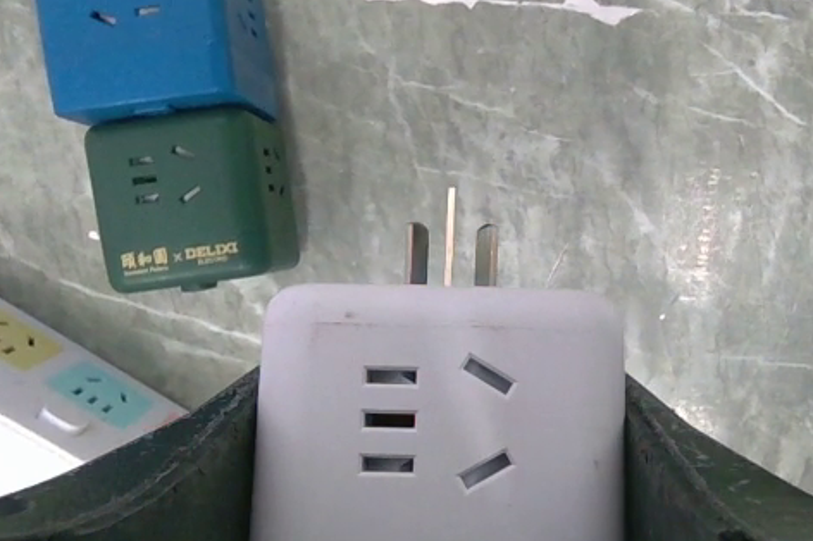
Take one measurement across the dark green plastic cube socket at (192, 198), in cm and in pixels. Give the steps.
Physical size ≈ 5.8 cm
Endpoints: (179, 112), (207, 286)
Size in pixels = √((207 - 179)² + (286 - 112)²) = 176 px
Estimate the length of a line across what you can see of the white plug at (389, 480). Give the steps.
Physical size ≈ 5.3 cm
Endpoints: (256, 477), (622, 488)
Size in pixels = √((622 - 256)² + (488 - 477)²) = 366 px
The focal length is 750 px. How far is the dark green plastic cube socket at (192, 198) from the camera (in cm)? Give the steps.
Depth = focal length · physical size / size in pixels = 750 · 5.8 / 176 = 24.7 cm
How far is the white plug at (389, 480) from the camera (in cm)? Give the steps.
Depth = focal length · physical size / size in pixels = 750 · 5.3 / 366 = 10.9 cm
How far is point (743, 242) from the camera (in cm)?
31.6
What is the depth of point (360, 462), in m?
0.11
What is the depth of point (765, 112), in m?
0.30
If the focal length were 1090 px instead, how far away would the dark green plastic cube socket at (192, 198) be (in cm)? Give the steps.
Depth = focal length · physical size / size in pixels = 1090 · 5.8 / 176 = 35.9 cm
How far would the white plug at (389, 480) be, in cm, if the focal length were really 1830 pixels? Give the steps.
Depth = focal length · physical size / size in pixels = 1830 · 5.3 / 366 = 26.5 cm
